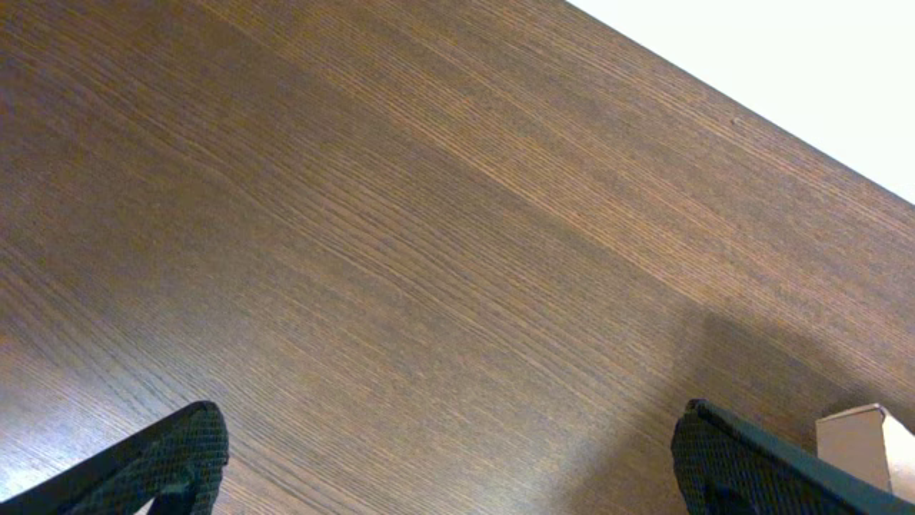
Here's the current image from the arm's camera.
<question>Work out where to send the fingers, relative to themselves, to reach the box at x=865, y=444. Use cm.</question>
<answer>Reaching the box means the fingers travel 27.6 cm right, 17.8 cm down and 15.5 cm forward.</answer>
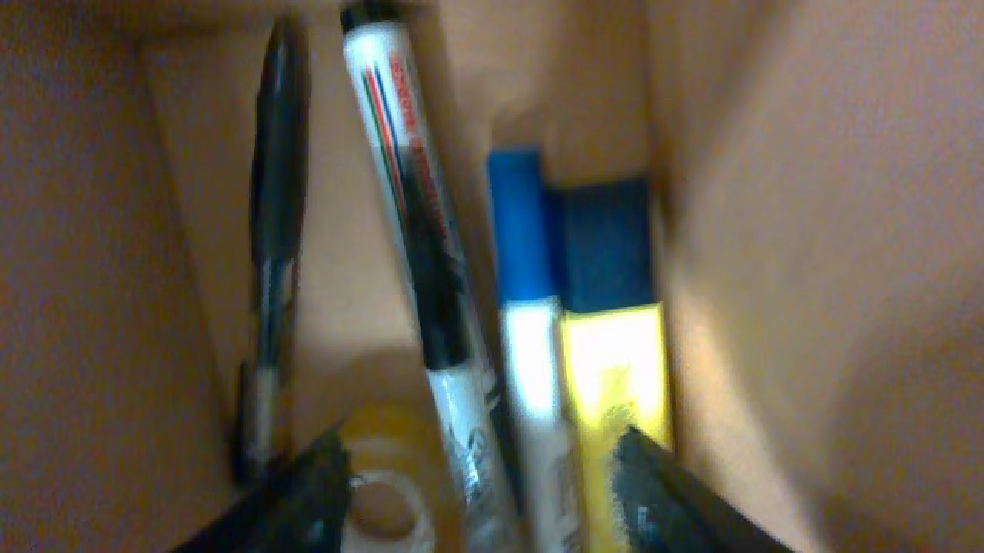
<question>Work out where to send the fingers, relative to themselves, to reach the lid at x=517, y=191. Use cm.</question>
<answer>Reaching the lid at x=517, y=191 means the fingers travel 0.7 cm right, 3.8 cm up and 5.0 cm forward.</answer>
